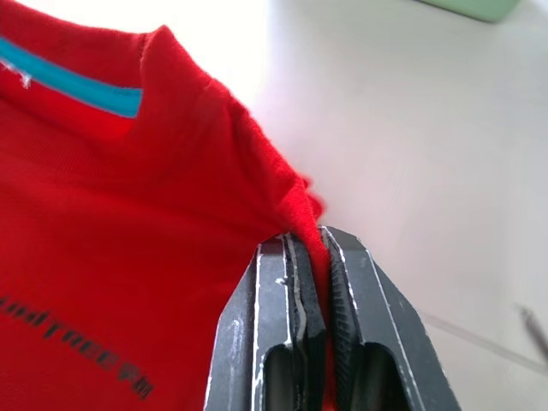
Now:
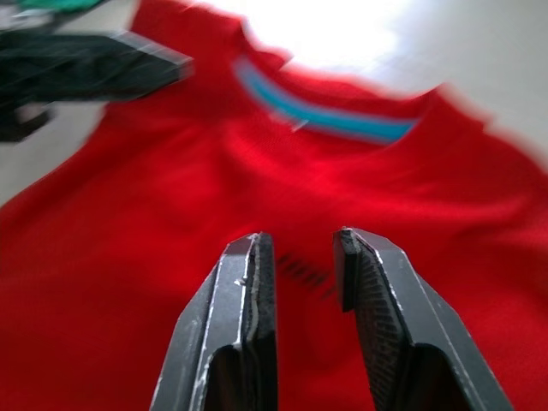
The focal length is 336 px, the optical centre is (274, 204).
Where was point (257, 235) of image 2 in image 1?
on the gripper
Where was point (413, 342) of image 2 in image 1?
on the gripper
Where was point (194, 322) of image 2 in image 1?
on the gripper
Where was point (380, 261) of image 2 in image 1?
on the gripper
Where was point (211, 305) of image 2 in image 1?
on the gripper
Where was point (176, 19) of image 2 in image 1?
out of view
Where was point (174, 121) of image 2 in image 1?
out of view
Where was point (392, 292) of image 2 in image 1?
on the gripper
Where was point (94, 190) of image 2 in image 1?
out of view
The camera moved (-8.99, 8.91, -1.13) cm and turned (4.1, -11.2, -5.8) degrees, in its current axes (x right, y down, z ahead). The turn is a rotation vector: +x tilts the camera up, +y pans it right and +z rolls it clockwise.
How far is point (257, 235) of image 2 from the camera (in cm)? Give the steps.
Match in image 1: it moves with the camera, so can't triangulate
Depth by eye: about 9.1 cm
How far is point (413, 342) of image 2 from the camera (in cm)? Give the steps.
Match in image 1: it moves with the camera, so can't triangulate
Depth by eye: about 5.8 cm
